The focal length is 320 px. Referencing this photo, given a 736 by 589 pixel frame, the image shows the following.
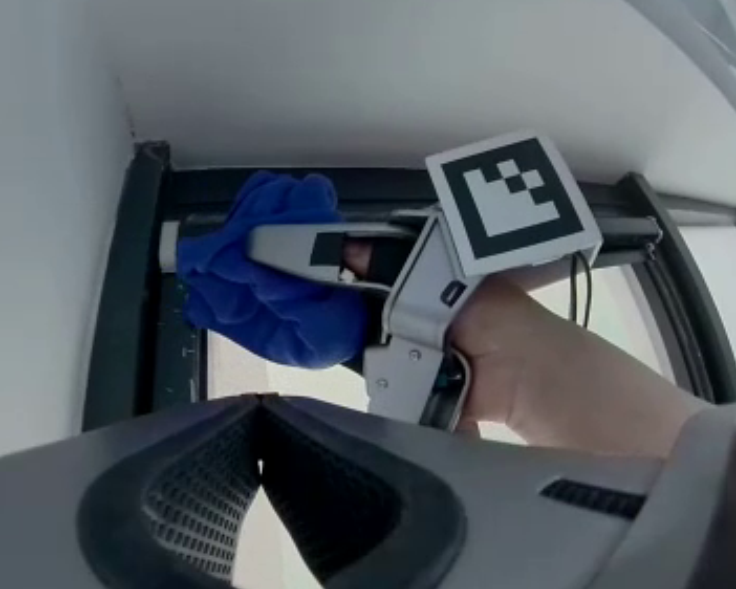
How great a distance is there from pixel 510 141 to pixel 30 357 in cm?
27.6

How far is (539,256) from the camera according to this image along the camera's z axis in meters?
0.144

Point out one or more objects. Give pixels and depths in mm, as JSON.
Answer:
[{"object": "bunched blue cloth", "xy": [269, 273], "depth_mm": 193}]

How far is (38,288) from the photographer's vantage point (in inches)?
4.39

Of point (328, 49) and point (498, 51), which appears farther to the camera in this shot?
point (498, 51)

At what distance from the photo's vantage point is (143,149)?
0.250 meters

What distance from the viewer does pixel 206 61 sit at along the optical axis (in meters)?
0.205

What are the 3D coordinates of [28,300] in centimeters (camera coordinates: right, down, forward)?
(-16.9, 1.2, 10.2)

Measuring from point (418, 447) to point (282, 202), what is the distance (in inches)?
6.93

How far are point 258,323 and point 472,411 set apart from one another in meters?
0.139

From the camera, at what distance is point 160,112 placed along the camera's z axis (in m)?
0.233

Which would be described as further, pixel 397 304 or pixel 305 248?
pixel 305 248

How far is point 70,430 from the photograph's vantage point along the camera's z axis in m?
0.139

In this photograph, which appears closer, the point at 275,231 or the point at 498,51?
the point at 275,231

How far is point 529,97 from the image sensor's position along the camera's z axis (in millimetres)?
356

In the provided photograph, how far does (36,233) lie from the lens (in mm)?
106

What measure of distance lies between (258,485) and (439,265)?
122 mm

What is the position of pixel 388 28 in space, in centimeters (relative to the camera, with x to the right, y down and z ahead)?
(3.6, -23.4, 23.3)
